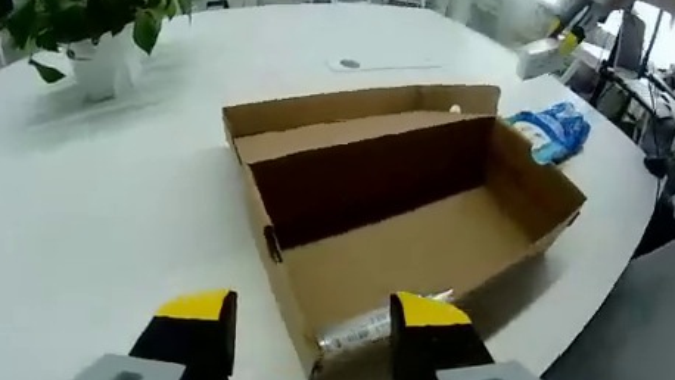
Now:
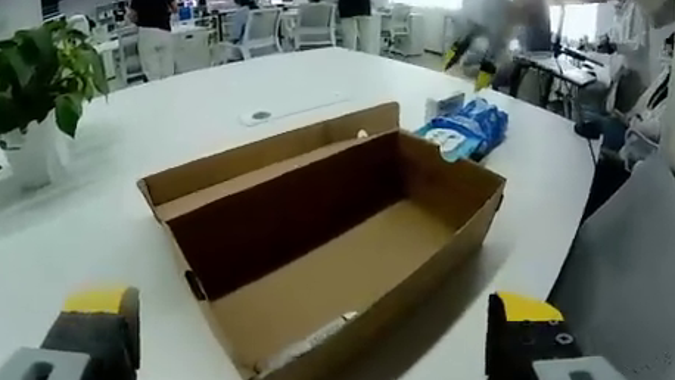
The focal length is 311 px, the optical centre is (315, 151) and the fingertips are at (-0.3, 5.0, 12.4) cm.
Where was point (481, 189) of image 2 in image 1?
[563, 203]
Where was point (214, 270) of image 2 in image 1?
[288, 222]
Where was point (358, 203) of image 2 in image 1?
[438, 182]
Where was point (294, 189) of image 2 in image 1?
[380, 154]
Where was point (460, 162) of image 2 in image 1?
[548, 167]
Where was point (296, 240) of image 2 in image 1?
[371, 206]
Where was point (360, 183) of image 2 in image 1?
[447, 161]
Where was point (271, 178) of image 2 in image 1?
[361, 140]
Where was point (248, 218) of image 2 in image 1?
[335, 175]
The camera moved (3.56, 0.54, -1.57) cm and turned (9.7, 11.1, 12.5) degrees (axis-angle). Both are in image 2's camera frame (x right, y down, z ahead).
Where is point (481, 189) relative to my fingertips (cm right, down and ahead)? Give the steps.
Match in image 1: (563, 203)
Lens distortion: too large to triangulate
Depth by eye ≈ 30.2 cm
Right of the camera ≈ 18.0 cm
Down from the camera ≈ 4.1 cm
From the fingertips = (right, down, depth) - fingertips = (18.0, 4.1, 30.2) - (-0.3, 5.0, 12.4) = (18.3, -0.9, 17.8) cm
If I closed now, would that point be between the fingertips? no
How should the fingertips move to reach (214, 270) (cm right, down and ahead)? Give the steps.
Match in image 1: (288, 222)
Lens distortion: too large to triangulate
Depth by eye ≈ 26.7 cm
Right of the camera ≈ -9.5 cm
Down from the camera ≈ 11.2 cm
From the fingertips = (right, down, depth) - fingertips = (-9.5, 11.2, 26.7) - (-0.3, 5.0, 12.4) = (-9.2, 6.2, 14.3) cm
If I closed now, would that point be between the fingertips? no
